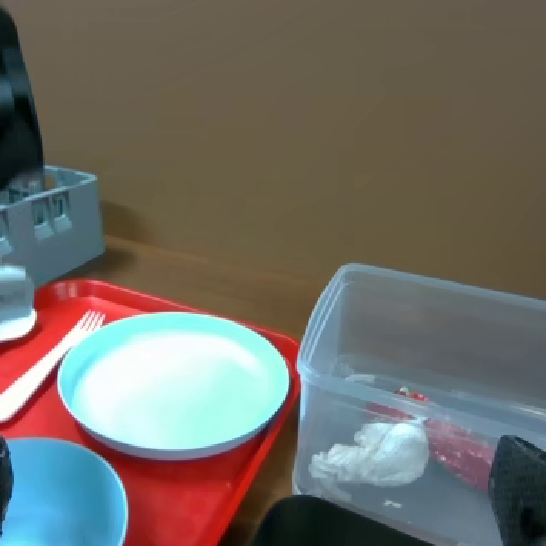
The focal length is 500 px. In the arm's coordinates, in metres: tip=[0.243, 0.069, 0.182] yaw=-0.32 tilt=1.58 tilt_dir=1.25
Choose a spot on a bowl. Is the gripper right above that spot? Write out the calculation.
Bowl: at (68, 506)
Going straight down, the gripper lands: below the picture
Offset right in the picture ≈ -0.088 m
Offset up in the picture ≈ 0.133 m
Picture right, in the arm's axes = (cos(yaw), sin(yaw)) = (cos(-0.32), sin(-0.32)) = (0.949, -0.315)
Picture up, in the arm's axes = (-sin(yaw), cos(yaw)) = (0.315, 0.949)
Move = offset right × picture right + offset up × picture up = -0.088 × (0.949, -0.315) + 0.133 × (0.315, 0.949) = (-0.042, 0.154) m
Target = tip + move = (0.243, 0.069) + (-0.042, 0.154) = (0.201, 0.223) m
Distance to move = √((-0.042)² + 0.154²) = 0.160 m
Lined up (within 0.02 m)? 0.160 ≥ 0.02, so no
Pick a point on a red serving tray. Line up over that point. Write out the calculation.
Red serving tray: at (185, 494)
Going straight down, the gripper lands: below the picture
Offset right in the picture ≈ -0.025 m
Offset up in the picture ≈ 0.160 m
Picture right, in the arm's axes = (cos(yaw), sin(yaw)) = (cos(-0.32), sin(-0.32)) = (0.949, -0.315)
Picture up, in the arm's axes = (-sin(yaw), cos(yaw)) = (0.315, 0.949)
Move = offset right × picture right + offset up × picture up = -0.025 × (0.949, -0.315) + 0.160 × (0.315, 0.949) = (0.027, 0.160) m
Target = tip + move = (0.243, 0.069) + (0.027, 0.160) = (0.270, 0.229) m
Distance to move = √(0.027² + 0.160²) = 0.162 m
Lined up already (within 0.02 m)? 0.162 ≥ 0.02, so no
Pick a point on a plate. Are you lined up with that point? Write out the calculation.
Plate: at (174, 379)
Going straight down, the gripper lands: below the picture
Offset right in the picture ≈ -0.048 m
Offset up in the picture ≈ 0.277 m
Picture right, in the arm's axes = (cos(yaw), sin(yaw)) = (cos(-0.32), sin(-0.32)) = (0.949, -0.315)
Picture up, in the arm's axes = (-sin(yaw), cos(yaw)) = (0.315, 0.949)
Move = offset right × picture right + offset up × picture up = -0.048 × (0.949, -0.315) + 0.277 × (0.315, 0.949) = (0.042, 0.278) m
Target = tip + move = (0.243, 0.069) + (0.042, 0.278) = (0.285, 0.347) m
Distance to move = √(0.042² + 0.278²) = 0.281 m
Lined up (within 0.02 m)? 0.281 ≥ 0.02, so no
